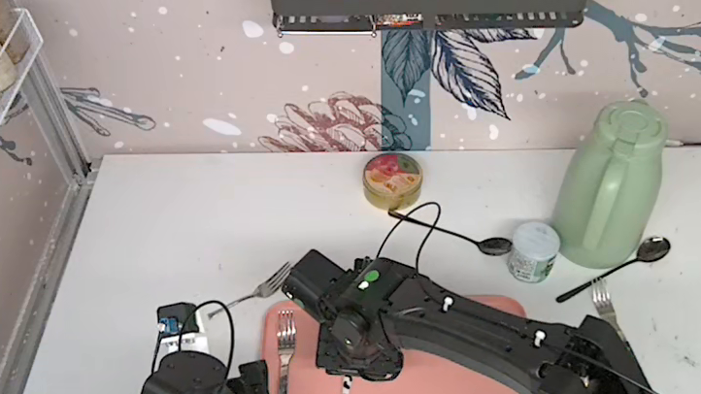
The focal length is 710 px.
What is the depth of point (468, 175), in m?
1.210
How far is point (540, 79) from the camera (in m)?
1.198
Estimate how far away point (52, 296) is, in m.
1.073
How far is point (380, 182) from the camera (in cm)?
115.9
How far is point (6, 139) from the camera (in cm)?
106.5
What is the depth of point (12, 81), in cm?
88.0
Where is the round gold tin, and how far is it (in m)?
(391, 182), 1.158 m
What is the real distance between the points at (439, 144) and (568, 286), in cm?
35.7
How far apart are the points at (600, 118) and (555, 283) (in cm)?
26.5
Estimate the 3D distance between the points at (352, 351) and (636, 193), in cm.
44.8
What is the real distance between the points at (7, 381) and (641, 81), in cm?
110.7
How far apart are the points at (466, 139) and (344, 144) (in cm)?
21.9
